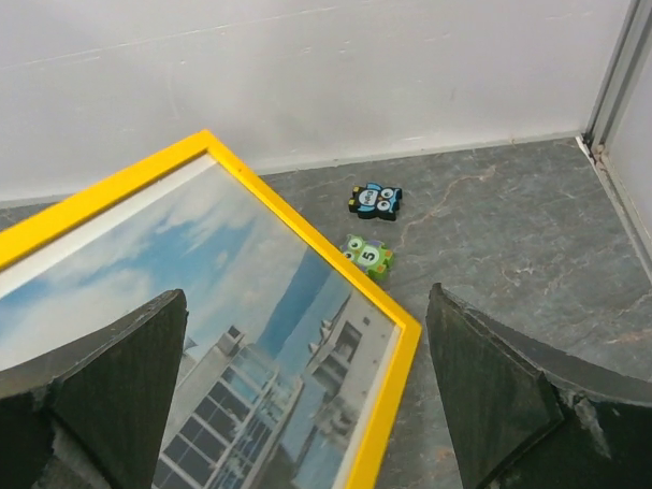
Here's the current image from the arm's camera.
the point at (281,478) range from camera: 33.9 centimetres
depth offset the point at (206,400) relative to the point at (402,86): -33.5 centimetres
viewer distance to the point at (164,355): 12.3 centimetres
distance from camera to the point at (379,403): 44.0 centimetres
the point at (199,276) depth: 37.7 centimetres
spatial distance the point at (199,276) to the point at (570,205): 50.1 centimetres
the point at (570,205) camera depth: 62.5 centimetres
